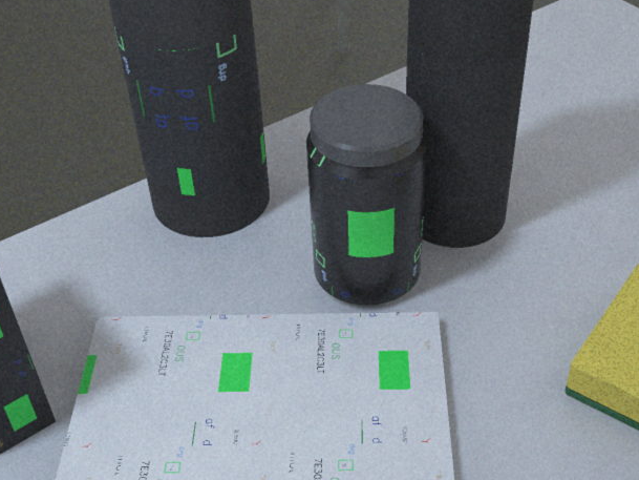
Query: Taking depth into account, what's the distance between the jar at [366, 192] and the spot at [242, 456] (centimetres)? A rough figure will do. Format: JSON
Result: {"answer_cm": 17}
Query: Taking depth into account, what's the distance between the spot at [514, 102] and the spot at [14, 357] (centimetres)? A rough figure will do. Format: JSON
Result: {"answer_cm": 34}
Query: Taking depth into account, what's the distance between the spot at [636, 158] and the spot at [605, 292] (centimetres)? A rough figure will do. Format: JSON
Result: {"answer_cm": 15}
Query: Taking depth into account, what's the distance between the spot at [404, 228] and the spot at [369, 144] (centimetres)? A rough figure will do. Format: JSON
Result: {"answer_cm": 7}
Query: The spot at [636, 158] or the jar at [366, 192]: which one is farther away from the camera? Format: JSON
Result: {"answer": "spot at [636, 158]"}
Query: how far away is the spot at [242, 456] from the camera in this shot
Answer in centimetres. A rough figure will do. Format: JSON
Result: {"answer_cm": 53}
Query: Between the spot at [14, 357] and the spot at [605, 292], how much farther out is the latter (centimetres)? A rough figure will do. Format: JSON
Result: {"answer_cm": 11}
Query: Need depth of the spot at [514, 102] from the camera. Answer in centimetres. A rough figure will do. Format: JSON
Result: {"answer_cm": 59}
